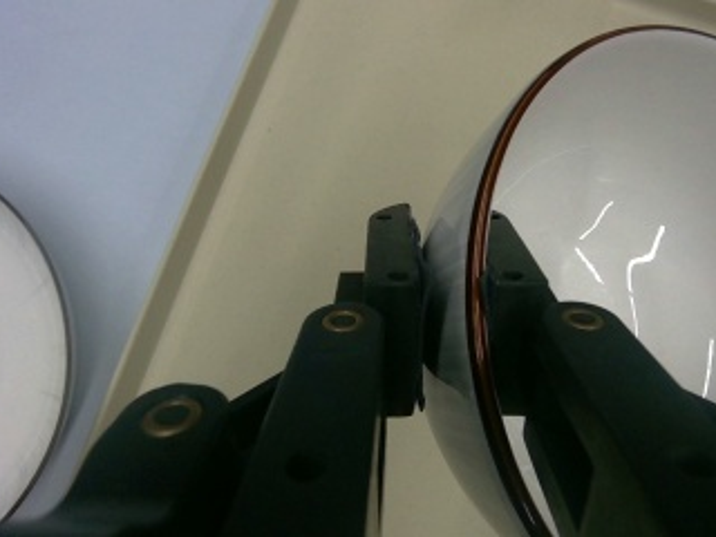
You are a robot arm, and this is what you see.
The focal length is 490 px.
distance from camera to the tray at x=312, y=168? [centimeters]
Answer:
About 23.7 cm from the camera.
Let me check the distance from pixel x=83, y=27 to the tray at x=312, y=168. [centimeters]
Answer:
I'd say 14.0 cm.
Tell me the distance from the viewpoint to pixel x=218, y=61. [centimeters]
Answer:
About 25.1 cm.
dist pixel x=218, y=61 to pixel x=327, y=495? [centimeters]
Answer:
The distance is about 24.9 cm.
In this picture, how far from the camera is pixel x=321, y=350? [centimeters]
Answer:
Estimated at 7.0 cm.
